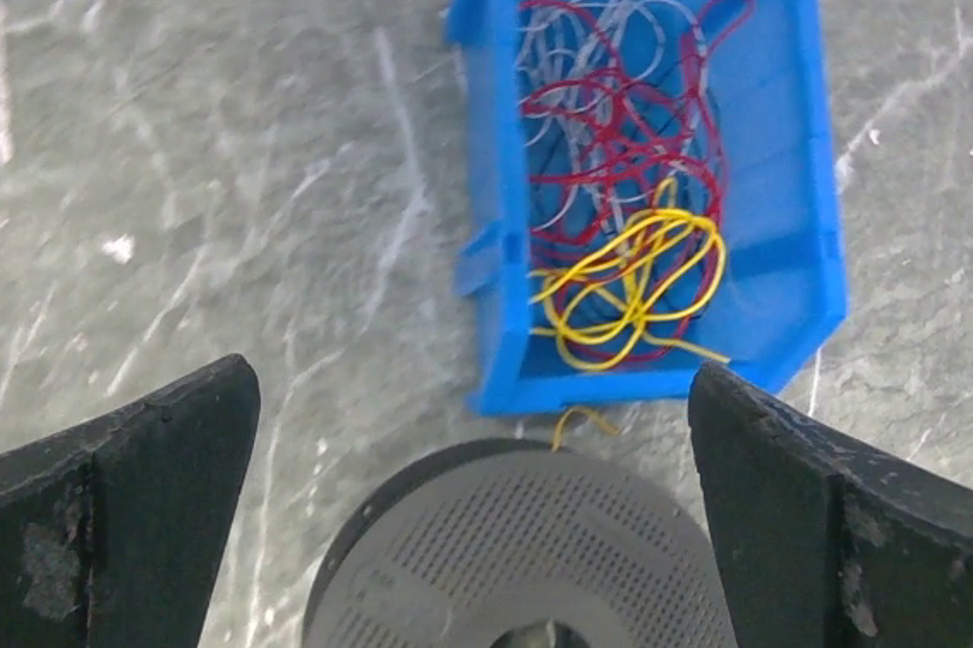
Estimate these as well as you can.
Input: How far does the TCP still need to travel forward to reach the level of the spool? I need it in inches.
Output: 0.8 inches
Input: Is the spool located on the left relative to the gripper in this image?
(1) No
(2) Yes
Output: 1
